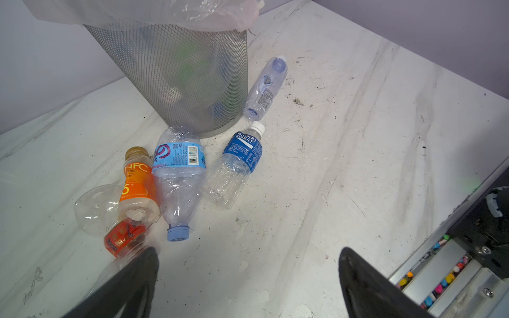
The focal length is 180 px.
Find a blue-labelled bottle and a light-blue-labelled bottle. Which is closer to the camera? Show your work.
Blue-labelled bottle: at (241, 166), depth ≈ 29.6 cm
Light-blue-labelled bottle: at (266, 87), depth ≈ 39.1 cm
Comparison: 29.6 < 39.1
Closer: blue-labelled bottle
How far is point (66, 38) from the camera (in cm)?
43.8
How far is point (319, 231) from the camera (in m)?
0.289
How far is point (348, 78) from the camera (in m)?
0.448
